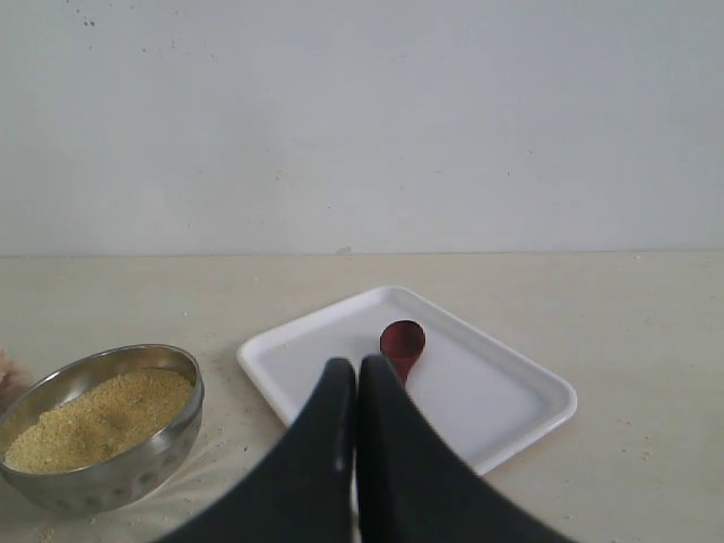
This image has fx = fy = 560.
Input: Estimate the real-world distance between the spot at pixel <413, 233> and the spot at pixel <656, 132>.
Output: Just about 28.6 cm.
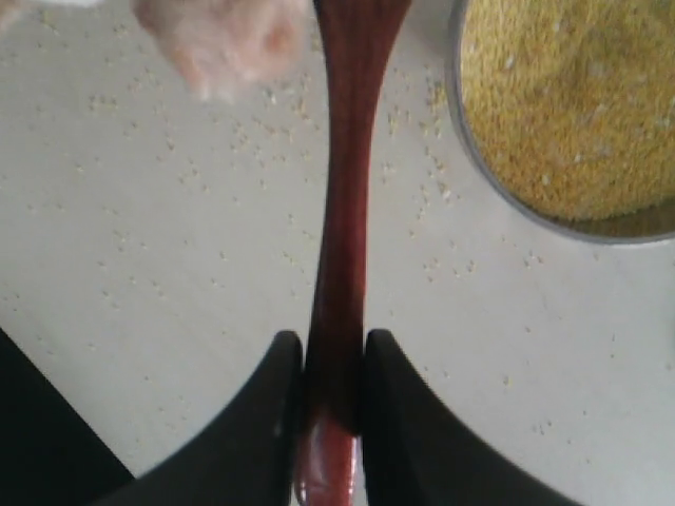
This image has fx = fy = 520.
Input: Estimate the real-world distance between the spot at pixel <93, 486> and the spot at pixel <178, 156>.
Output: Just about 20.7 cm.
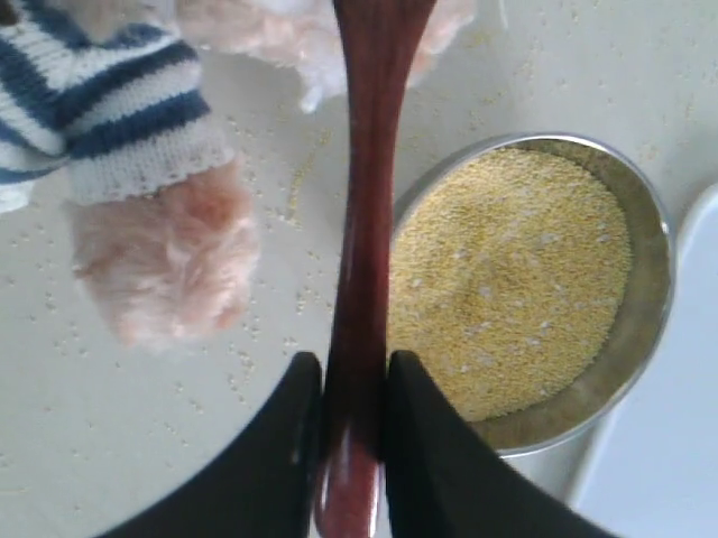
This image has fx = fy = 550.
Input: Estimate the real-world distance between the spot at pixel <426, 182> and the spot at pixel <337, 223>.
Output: Just about 6.9 cm.
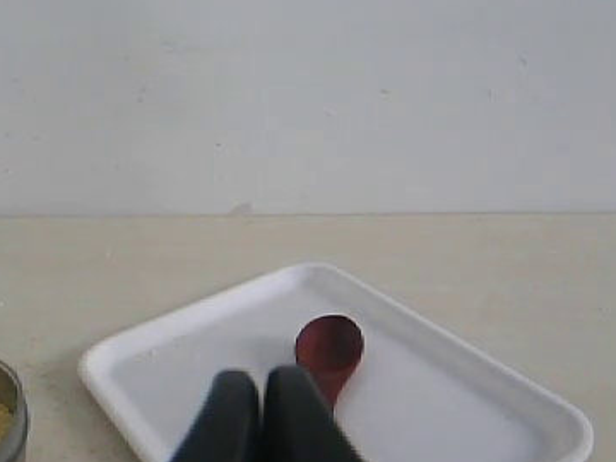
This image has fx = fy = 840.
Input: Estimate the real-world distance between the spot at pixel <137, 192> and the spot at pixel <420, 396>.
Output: Just about 36.3 cm.
